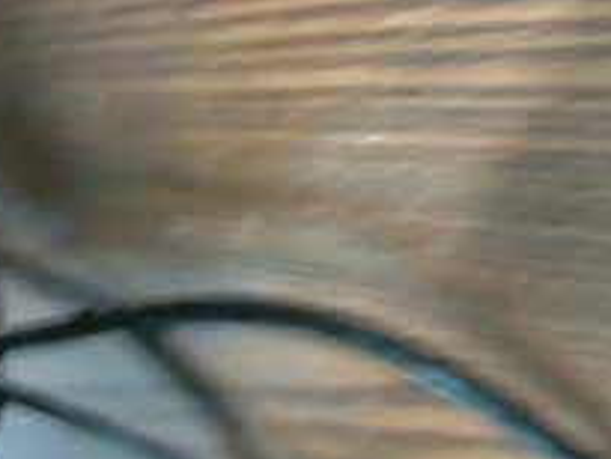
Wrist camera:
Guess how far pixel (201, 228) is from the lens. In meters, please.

Roughly 0.191 m.

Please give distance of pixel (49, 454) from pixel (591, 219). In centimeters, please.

Roughly 28.5 cm.

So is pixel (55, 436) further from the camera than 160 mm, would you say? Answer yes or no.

Yes.

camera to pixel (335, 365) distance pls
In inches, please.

Roughly 7.3 in.

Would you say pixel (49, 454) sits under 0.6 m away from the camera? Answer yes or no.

Yes.

